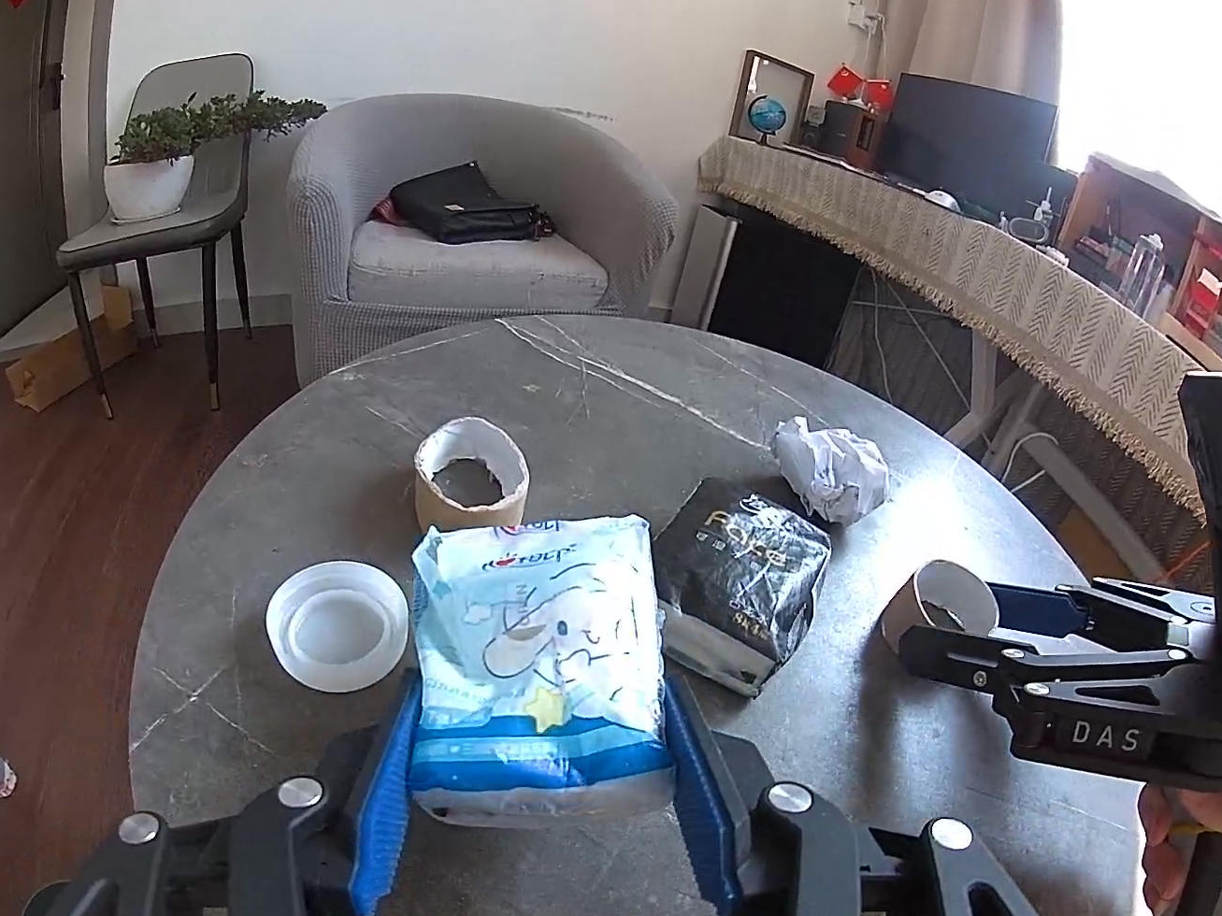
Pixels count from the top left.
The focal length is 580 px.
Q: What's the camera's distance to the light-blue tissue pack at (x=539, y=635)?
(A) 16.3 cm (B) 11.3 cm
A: (B) 11.3 cm
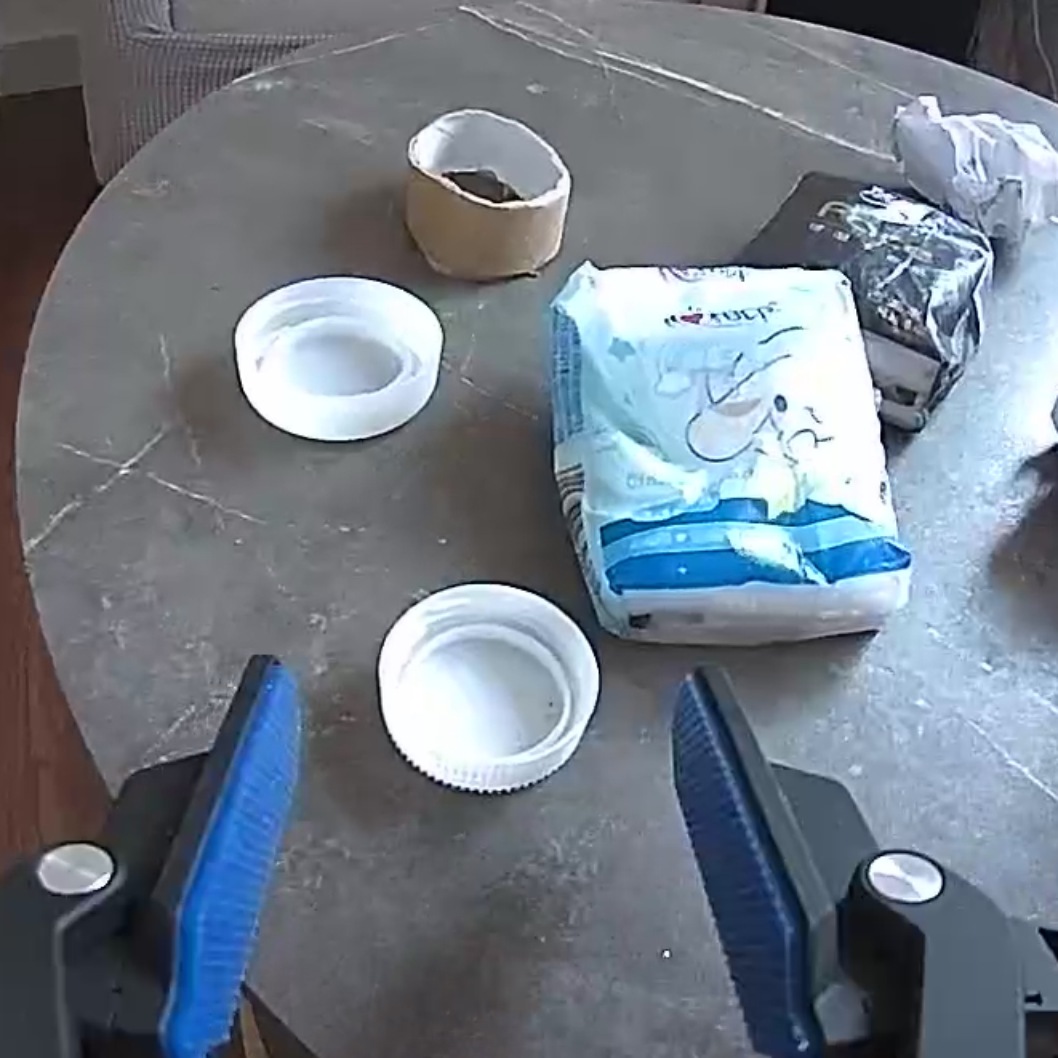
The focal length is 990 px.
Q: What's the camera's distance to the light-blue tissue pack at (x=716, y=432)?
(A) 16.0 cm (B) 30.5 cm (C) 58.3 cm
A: (A) 16.0 cm
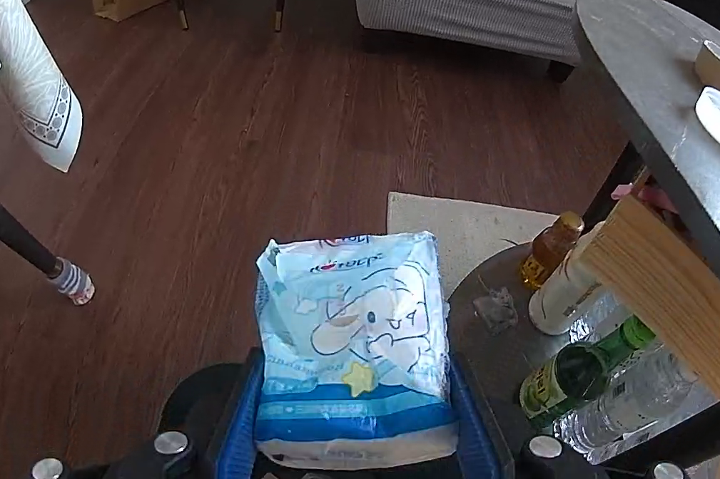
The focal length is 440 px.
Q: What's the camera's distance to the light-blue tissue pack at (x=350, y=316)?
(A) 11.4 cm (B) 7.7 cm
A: (A) 11.4 cm
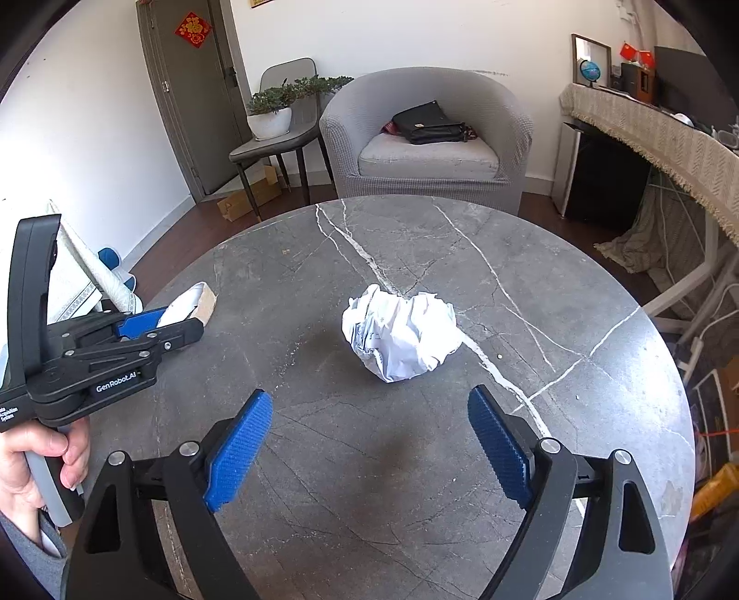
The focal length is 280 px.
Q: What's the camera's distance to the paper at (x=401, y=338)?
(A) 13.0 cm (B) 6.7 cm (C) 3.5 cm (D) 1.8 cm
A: (A) 13.0 cm
